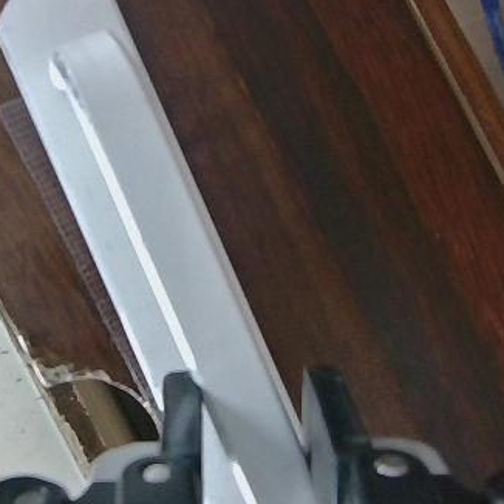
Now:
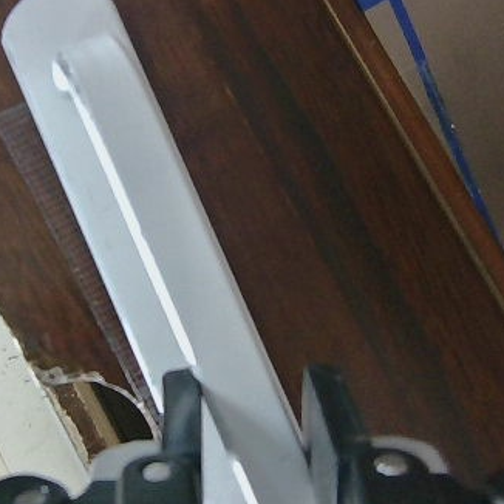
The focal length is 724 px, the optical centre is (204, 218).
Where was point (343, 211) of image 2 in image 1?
[391, 185]
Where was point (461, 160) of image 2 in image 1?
out of view
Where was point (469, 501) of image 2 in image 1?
on the gripper
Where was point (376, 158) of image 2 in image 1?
[429, 124]
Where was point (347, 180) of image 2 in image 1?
[395, 149]
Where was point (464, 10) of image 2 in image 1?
out of view
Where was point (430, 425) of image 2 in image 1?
[481, 431]
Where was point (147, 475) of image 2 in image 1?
on the gripper
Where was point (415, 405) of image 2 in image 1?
[465, 408]
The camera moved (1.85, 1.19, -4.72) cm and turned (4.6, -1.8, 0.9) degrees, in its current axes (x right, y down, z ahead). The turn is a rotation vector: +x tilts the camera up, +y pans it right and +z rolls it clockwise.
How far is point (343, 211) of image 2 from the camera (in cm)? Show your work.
In image 1: (391, 185)
Lens distortion: small
With the camera's turn undone = (391, 185) rotated by (-4.6, 1.8, -0.9) degrees = (415, 240)
Parallax in x = 415 − 343 = 72 px
Pixels from centre = 415 − 204 = 211 px
Depth = (focal length × move right − pixels from centre × move ahead) / parallax = (724 × 1.85 − 211 × (-4.72)) / 72 = (1339.4 − (-995.92)) / 72 = 2335.32 / 72 = 32.4 cm
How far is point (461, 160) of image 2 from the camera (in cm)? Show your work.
In image 1: out of view, so can't triangulate
Estimated depth ≈ 32.2 cm
